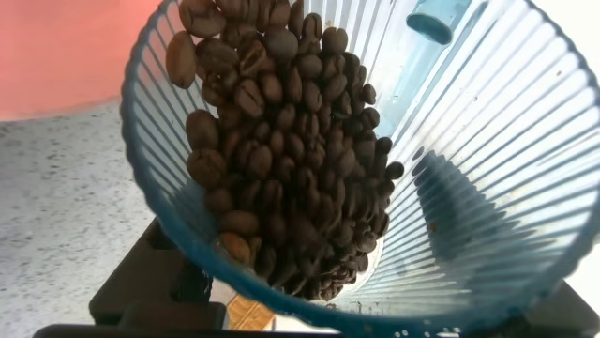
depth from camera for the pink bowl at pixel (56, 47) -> Close to 82 mm.
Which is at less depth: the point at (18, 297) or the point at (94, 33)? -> the point at (94, 33)
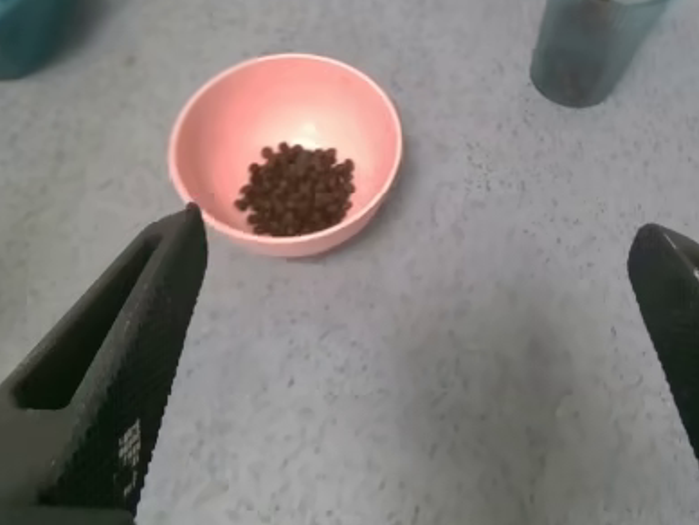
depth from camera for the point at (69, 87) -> Close to 500 mm.
